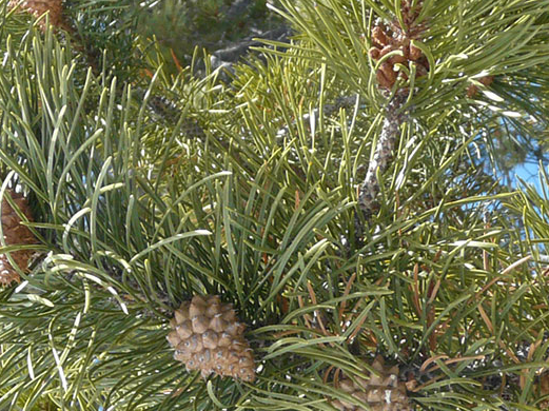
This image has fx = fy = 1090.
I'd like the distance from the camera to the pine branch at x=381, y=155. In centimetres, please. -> 45.8 centimetres
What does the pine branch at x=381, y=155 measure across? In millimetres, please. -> 8 millimetres
